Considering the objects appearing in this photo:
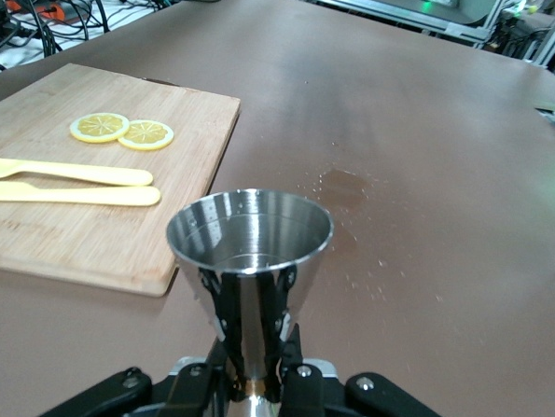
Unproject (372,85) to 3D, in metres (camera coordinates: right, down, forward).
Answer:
(0.195, -0.253, 0.735)

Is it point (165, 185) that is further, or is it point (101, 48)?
point (101, 48)

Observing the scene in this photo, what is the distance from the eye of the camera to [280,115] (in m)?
0.538

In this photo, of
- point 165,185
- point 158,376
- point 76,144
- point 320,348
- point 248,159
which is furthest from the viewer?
point 248,159

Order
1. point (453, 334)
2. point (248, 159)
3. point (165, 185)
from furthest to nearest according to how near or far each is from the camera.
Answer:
point (248, 159), point (165, 185), point (453, 334)

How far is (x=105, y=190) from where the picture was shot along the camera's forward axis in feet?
0.983

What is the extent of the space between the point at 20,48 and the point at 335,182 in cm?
50.2

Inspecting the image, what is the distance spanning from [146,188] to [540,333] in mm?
359

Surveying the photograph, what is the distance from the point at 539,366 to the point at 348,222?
195 mm

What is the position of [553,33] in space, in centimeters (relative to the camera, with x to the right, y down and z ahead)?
(100.0, -63.5, 128.4)

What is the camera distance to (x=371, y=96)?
0.684 m

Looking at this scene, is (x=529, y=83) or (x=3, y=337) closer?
(x=3, y=337)

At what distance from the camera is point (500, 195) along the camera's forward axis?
48.3cm

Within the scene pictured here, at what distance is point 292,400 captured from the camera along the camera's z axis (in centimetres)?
9.7

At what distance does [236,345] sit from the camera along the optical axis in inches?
3.99

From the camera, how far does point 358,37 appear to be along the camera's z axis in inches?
41.76

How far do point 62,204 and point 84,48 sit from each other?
0.422 metres

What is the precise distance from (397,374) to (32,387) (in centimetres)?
22.7

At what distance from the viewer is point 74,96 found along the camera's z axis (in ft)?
1.390

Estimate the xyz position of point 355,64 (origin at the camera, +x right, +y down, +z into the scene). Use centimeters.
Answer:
(18.1, -33.2, 82.8)

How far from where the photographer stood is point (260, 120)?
51.1cm

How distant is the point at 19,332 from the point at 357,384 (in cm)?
21.7

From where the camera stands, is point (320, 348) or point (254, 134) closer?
point (320, 348)
